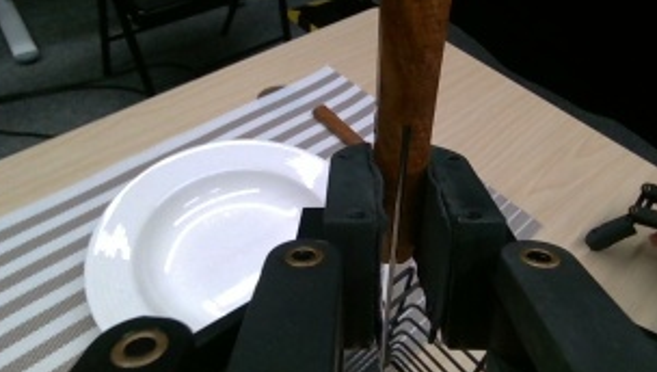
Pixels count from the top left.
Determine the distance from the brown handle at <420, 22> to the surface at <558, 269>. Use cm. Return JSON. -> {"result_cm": 4.3}
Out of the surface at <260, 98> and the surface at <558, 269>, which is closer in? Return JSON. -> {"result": "surface at <558, 269>"}
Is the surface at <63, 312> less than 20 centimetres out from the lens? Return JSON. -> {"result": false}
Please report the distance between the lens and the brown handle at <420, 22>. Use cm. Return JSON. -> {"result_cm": 7.4}
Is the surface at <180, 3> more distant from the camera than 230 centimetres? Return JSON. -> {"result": false}
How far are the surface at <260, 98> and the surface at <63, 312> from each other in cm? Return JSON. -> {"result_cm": 27.4}
